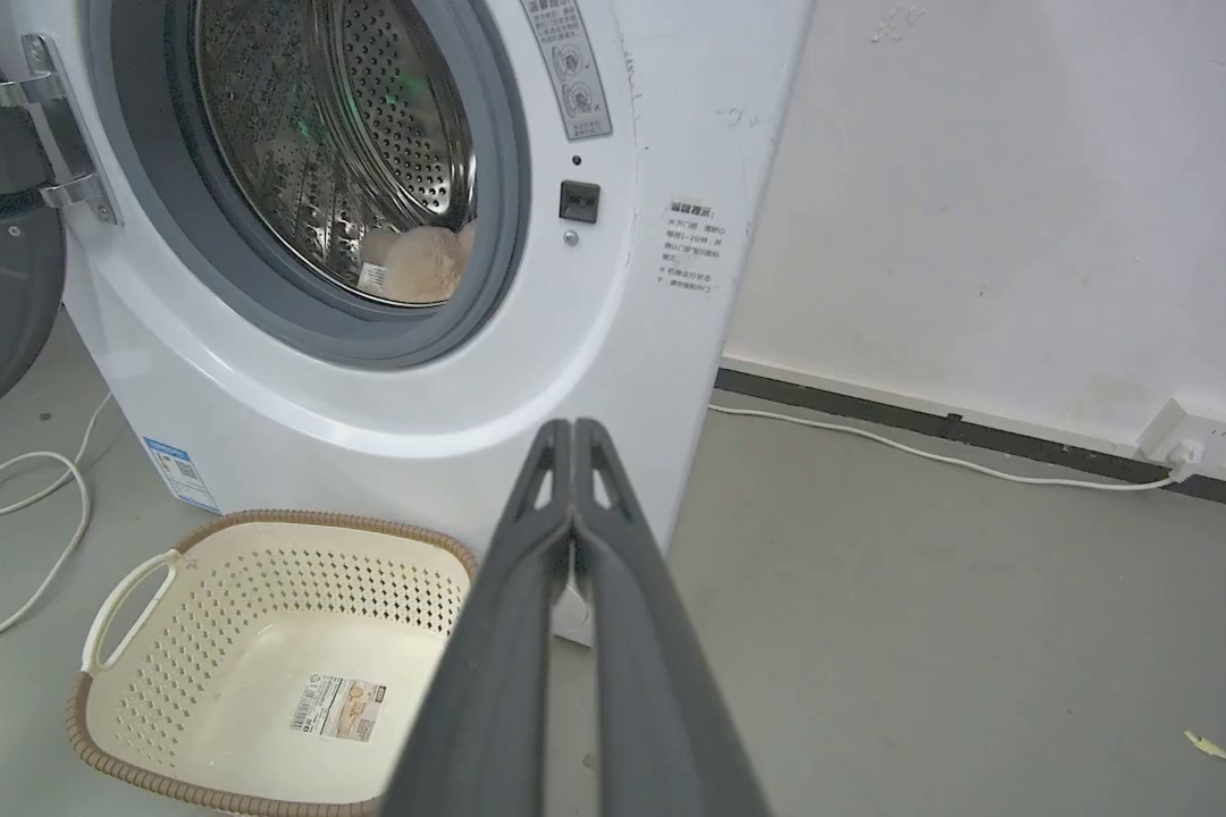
The label sticker at pixel (x=337, y=710) — real length?
(A) 5.8 cm
(B) 8.2 cm
=> (B)
Report the point-to-point distance between the basket at pixel (x=246, y=705) and the label sticker at pixel (x=337, y=710).
(A) 3.2 cm
(B) 6.5 cm
(C) 9.2 cm
(D) 4.6 cm
=> (C)
